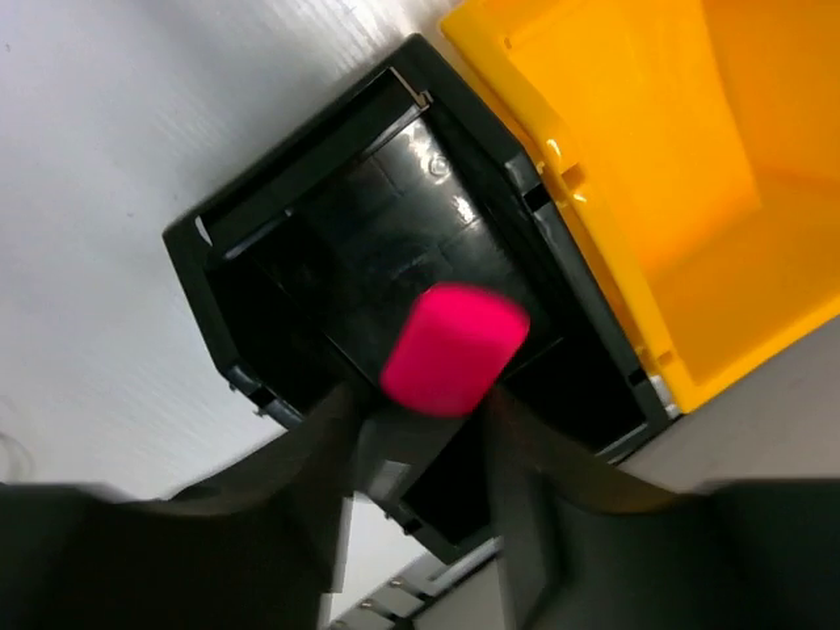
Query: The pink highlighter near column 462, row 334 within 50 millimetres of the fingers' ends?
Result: Yes.
